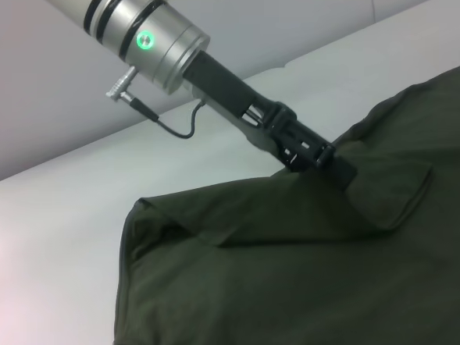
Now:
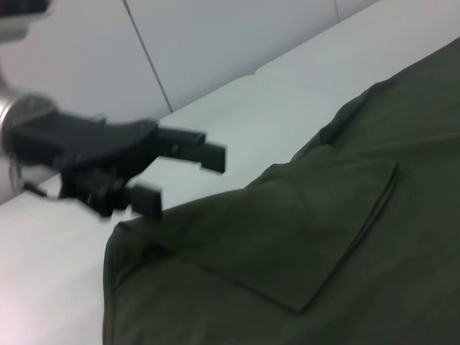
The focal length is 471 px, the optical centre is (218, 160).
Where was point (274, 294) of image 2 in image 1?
[297, 283]
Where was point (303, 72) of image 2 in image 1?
[335, 70]
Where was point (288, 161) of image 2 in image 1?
hidden
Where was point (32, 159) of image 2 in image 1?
moved
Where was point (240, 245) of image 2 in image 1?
[262, 232]
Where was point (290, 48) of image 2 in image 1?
[322, 44]
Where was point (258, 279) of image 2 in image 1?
[281, 267]
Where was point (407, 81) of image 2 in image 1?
[444, 86]
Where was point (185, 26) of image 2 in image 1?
[220, 12]
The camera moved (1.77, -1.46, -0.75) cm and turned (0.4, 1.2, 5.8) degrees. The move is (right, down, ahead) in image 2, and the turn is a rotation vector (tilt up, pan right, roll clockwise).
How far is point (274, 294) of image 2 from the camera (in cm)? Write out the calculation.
Same point in image 1: (297, 283)
Lens distortion: small
Corrected for the turn = (297, 283) rotated by (-0.4, -1.2, -5.8) degrees = (299, 278)
Parallax in x = 299 - 274 = 25 px
Pixels from centre = 299 - 218 = 81 px
Depth = (focal length * move right - pixels from centre * move ahead) / parallax = (471 * 1.77 - 81 * (-0.75)) / 25 = (833.67 - (-60.75)) / 25 = 894.42 / 25 = 35.8 cm
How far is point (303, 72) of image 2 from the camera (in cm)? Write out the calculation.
Same point in image 1: (335, 70)
Lens distortion: small
Corrected for the turn = (335, 70) rotated by (-0.4, -1.2, -5.8) degrees = (315, 63)
Parallax in x = 315 - 303 = 12 px
Pixels from centre = 315 - 218 = 97 px
Depth = (focal length * move right - pixels from centre * move ahead) / parallax = (471 * 1.77 - 97 * (-0.75)) / 12 = (833.67 - (-72.75)) / 12 = 906.42 / 12 = 75.5 cm
